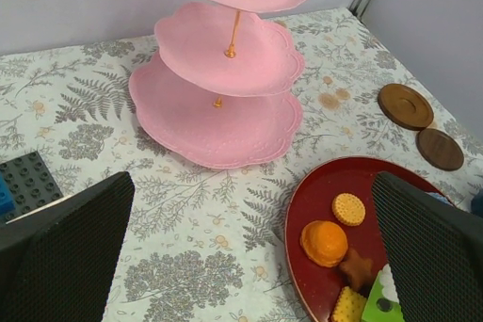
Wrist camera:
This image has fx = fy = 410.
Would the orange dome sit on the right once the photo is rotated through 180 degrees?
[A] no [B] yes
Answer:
A
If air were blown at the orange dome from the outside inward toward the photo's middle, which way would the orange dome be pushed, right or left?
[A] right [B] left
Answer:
B
